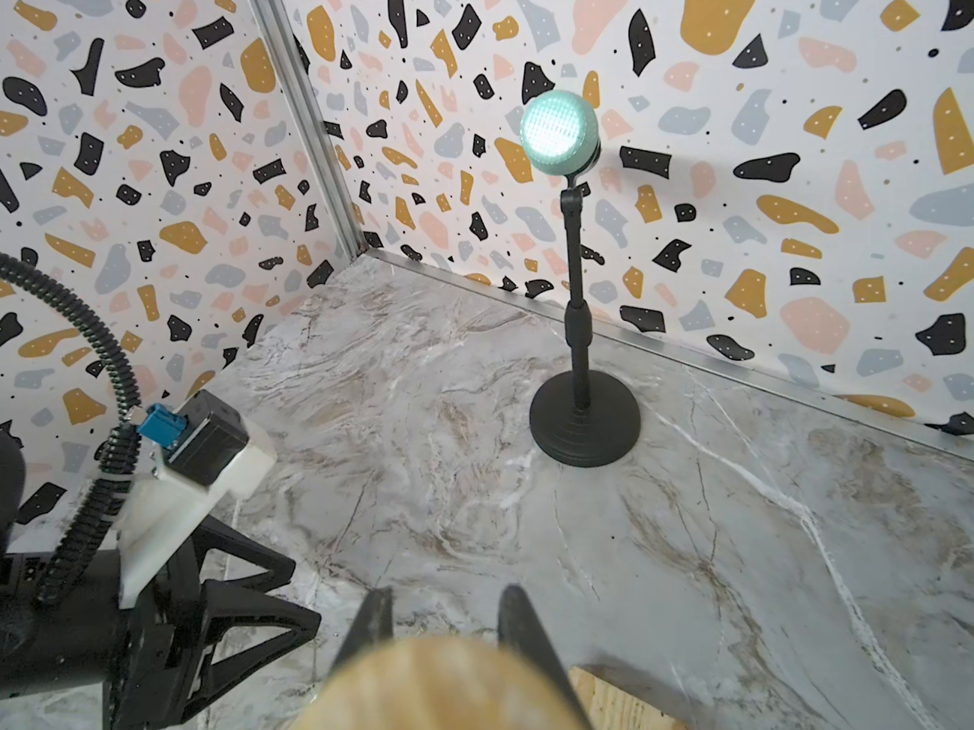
Centering the tool tip on the round-based stand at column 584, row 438 calls for a sideways translation of 13.7 cm to the right.
Projected onto the approach axis, the distance from the fingertips to the round-based stand comes to 35.1 cm.
